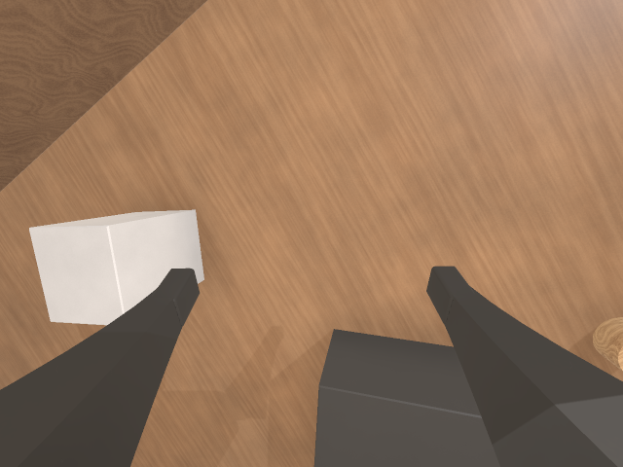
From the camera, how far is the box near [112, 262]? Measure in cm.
17.8 cm
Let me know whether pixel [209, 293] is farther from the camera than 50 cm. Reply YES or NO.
NO
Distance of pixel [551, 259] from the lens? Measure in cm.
20.9 cm
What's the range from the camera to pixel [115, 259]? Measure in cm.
17.9 cm
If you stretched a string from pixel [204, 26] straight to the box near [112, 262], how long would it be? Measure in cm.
19.2 cm
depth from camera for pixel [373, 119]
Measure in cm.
21.6 cm
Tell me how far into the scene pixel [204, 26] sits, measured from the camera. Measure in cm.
22.9 cm
